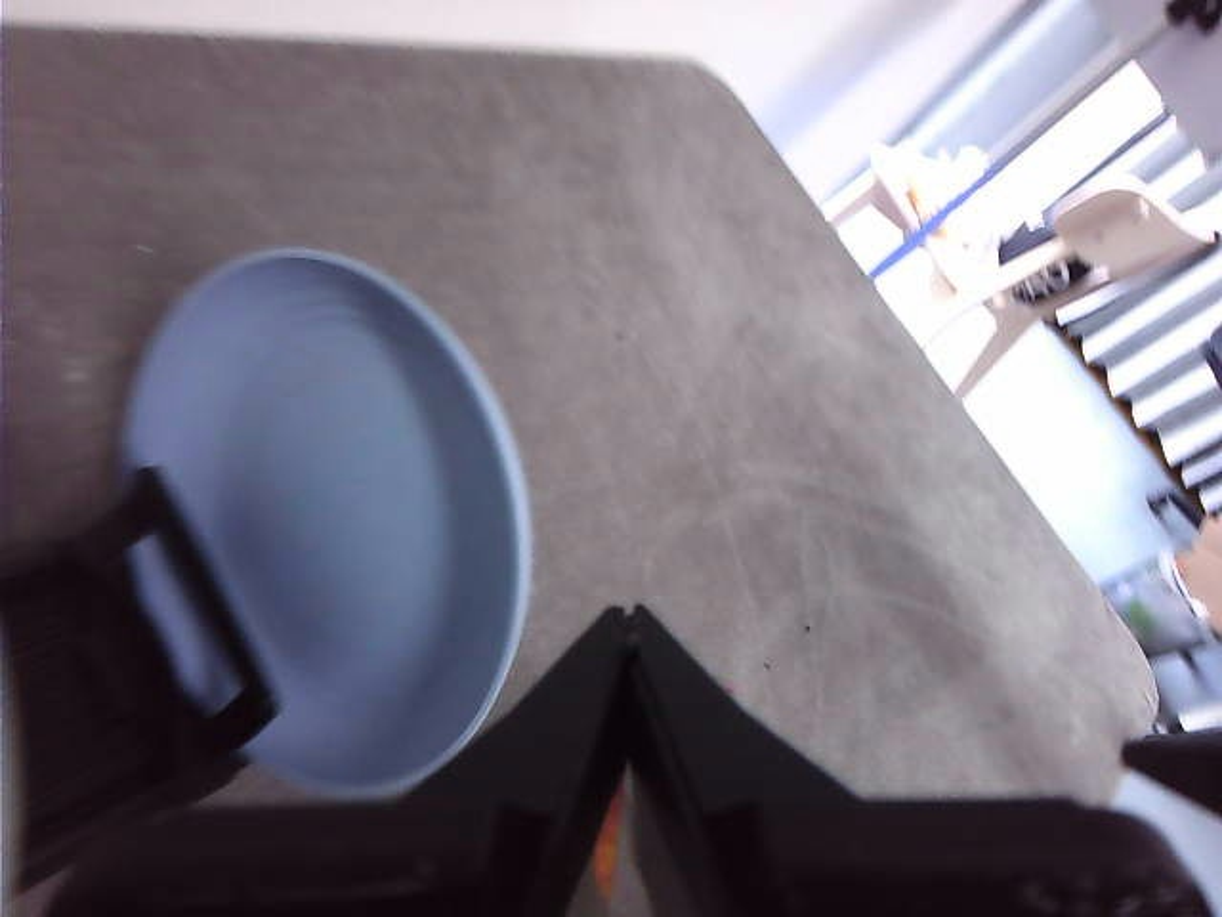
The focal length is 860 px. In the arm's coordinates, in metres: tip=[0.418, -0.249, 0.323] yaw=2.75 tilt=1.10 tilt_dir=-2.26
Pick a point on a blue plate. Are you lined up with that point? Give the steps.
Blue plate: at (335, 518)
Where the gripper would land if lowered vertically: below the image
Error right in the image ≈ -0.014 m
Error up in the image ≈ 0.144 m
Image right, in the arm's axes = (cos(yaw), sin(yaw)) = (cos(2.75), sin(2.75)) = (-0.924, 0.382)
Image up, in the arm's axes = (-sin(yaw), cos(yaw)) = (-0.382, -0.924)
Move = error right * image right + error up * image up = -0.014 * (-0.924, 0.382) + 0.144 * (-0.382, -0.924) = (-0.042, -0.138) m
Goal = tip + move = (0.418, -0.249) + (-0.042, -0.138) = (0.376, -0.387) m
Length of the move = sqrt((-0.042)^2 + (-0.138)^2) = 0.144 m
Lined up (within 0.02 m)? 0.144 >= 0.02, so no
